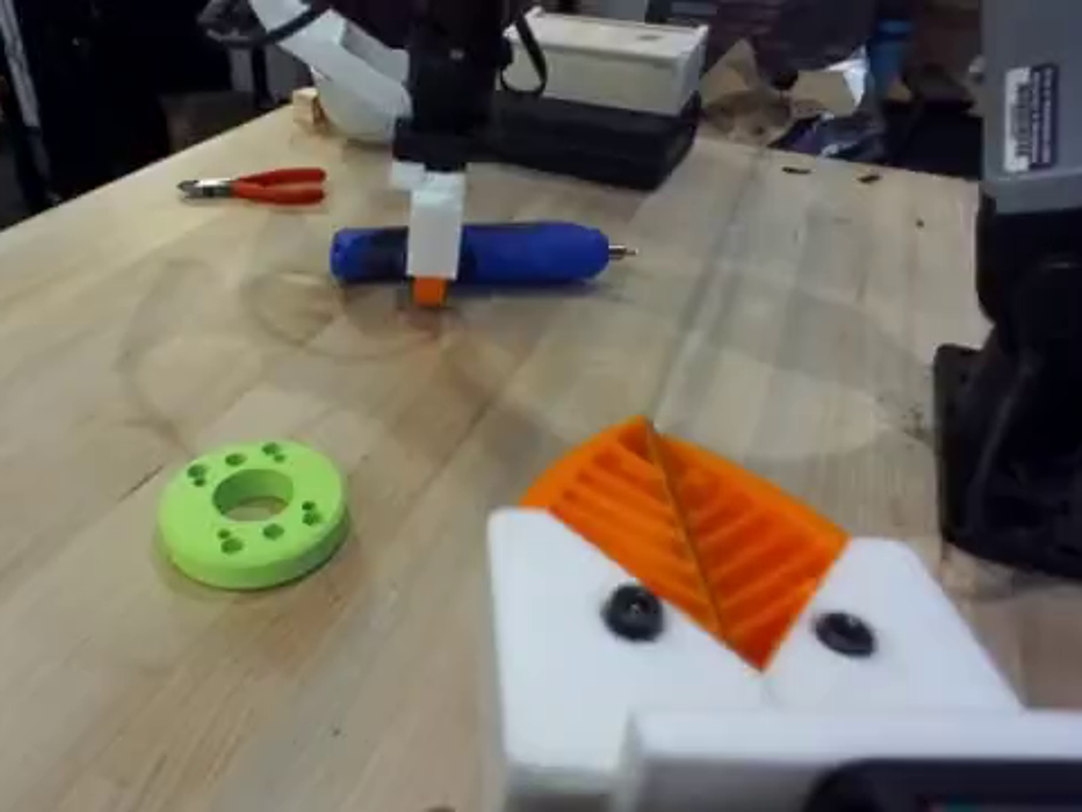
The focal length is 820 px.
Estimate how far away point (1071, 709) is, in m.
0.335
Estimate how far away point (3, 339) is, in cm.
53.7
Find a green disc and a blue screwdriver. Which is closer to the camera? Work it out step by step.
Green disc: at (253, 504), depth ~ 41.1 cm
Blue screwdriver: at (524, 256), depth ~ 59.1 cm
Depths: 41.1 < 59.1
Closer: green disc
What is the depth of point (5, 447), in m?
0.449
